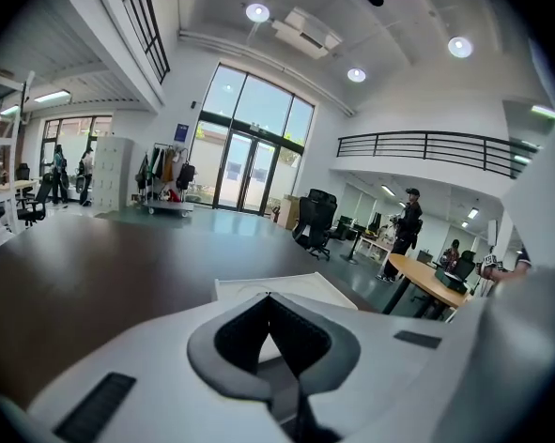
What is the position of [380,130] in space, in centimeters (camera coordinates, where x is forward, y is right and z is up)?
(370.9, 349.7, 301.9)

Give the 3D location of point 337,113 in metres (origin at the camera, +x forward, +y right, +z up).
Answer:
(4.768, 2.523, 4.438)

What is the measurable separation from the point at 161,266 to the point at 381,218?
8085mm

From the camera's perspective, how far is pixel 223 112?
347.6 cm

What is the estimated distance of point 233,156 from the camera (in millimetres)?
4124

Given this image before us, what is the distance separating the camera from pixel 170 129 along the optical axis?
274.2 cm

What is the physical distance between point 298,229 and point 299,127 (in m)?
4.435

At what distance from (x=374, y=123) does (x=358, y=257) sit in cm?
460.1

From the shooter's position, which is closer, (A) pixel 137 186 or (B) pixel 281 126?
(A) pixel 137 186

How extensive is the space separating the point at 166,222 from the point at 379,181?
707.0cm

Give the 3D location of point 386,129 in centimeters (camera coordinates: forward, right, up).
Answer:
(352.6, 358.6, 296.6)

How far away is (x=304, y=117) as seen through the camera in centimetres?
464.5

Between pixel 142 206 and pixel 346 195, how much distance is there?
768.8 centimetres

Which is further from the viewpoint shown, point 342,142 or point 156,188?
point 342,142

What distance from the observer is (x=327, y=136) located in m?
4.944

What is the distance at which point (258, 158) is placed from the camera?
14.798 feet

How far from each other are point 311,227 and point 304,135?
173.15 inches

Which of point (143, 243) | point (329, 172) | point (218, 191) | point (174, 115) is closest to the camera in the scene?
point (143, 243)

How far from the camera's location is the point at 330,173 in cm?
553.2

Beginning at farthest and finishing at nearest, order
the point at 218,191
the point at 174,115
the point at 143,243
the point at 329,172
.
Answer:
the point at 329,172 → the point at 218,191 → the point at 174,115 → the point at 143,243

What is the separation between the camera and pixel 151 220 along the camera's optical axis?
2228 millimetres

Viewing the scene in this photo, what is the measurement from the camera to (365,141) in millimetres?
4223
